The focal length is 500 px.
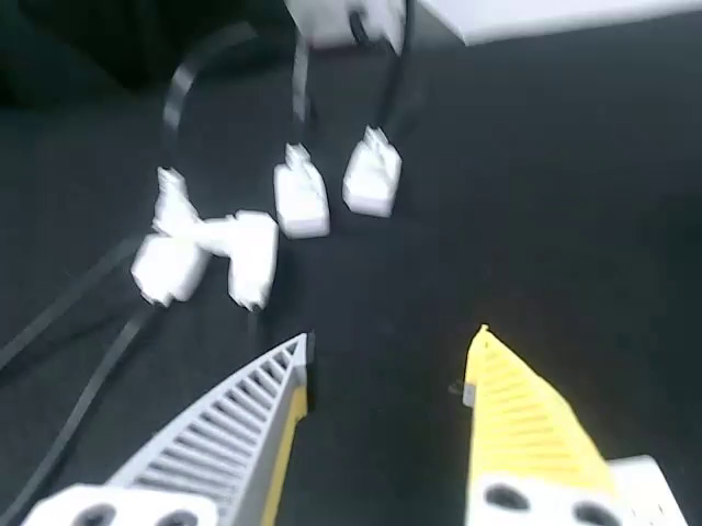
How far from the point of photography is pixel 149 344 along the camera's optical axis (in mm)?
255

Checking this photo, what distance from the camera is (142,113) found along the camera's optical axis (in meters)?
0.354

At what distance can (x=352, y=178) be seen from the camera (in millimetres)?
315

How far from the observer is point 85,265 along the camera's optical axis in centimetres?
28.2

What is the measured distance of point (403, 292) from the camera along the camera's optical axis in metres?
0.273

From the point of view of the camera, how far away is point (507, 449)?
0.083m

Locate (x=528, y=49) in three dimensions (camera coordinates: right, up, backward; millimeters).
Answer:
(151, 165, -399)

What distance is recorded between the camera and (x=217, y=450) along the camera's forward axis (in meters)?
0.083

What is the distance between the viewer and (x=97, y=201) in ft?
1.009

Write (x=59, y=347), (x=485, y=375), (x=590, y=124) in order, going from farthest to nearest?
1. (x=590, y=124)
2. (x=59, y=347)
3. (x=485, y=375)

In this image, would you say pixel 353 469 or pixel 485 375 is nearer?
pixel 485 375

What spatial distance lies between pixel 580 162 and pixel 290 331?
0.724 feet

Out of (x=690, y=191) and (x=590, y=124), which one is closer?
(x=690, y=191)

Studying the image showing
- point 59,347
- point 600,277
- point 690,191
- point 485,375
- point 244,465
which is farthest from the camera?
point 690,191

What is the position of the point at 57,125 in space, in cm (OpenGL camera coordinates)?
(-19.5, 9.1, -34.7)

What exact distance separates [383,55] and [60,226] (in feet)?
0.864

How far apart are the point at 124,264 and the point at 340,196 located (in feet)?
0.433

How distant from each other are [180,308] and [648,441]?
237 mm

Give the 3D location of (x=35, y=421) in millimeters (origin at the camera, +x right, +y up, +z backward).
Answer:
(-142, -77, -234)

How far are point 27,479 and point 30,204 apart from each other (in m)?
0.165

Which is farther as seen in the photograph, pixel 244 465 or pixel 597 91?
pixel 597 91

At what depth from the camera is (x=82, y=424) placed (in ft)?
0.765

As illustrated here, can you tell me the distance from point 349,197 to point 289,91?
11.2 centimetres
